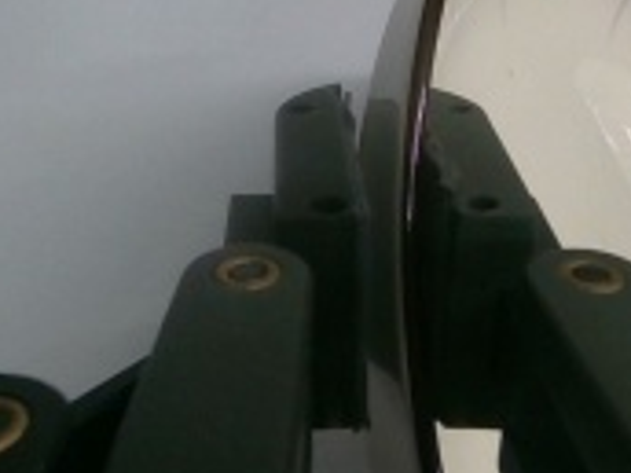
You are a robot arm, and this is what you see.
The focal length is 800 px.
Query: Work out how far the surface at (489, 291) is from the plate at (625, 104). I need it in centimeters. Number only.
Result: 13.6
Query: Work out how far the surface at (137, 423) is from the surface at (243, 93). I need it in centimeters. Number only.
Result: 12.2
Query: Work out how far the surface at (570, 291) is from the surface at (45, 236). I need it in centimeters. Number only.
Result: 10.1
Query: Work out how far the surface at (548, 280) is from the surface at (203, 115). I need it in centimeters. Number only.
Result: 10.5
